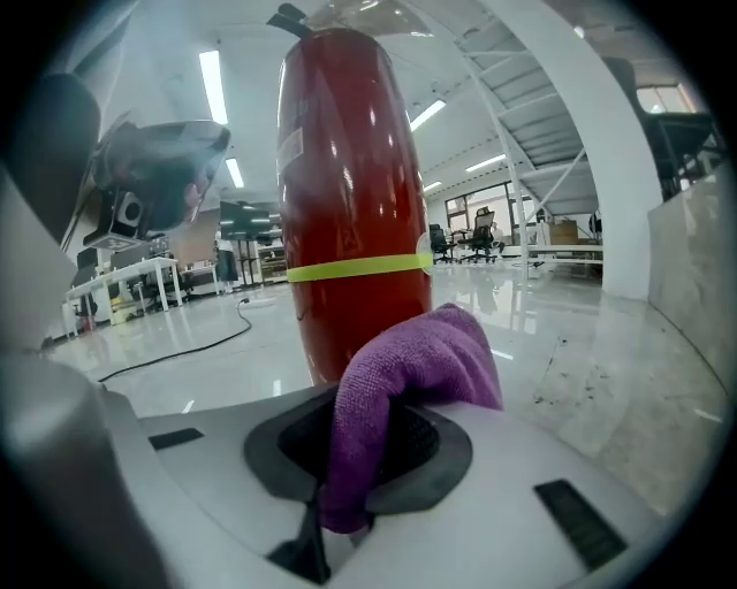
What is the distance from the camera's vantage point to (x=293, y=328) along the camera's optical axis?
0.50m

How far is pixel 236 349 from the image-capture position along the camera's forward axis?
0.37 m

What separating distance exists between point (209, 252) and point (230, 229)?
1949 millimetres

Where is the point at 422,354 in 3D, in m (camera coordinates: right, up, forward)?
(0.028, -0.028, 0.080)

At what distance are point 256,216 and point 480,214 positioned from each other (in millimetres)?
4907

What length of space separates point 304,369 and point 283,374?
0.116ft

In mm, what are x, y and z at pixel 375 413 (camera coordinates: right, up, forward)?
(5, -55, 73)

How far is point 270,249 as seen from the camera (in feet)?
13.87

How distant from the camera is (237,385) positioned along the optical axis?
224 mm

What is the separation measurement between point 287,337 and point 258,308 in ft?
1.97

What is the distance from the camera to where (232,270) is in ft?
10.42

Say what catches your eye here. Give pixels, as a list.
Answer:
- fire extinguisher [351,194]

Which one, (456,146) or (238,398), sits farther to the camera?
(456,146)

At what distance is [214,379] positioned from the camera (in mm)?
240

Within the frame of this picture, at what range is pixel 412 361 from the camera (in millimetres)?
78

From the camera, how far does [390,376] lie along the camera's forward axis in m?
0.08

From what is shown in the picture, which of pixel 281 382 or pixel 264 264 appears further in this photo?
pixel 264 264

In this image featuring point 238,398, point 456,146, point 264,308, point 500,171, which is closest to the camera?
point 238,398
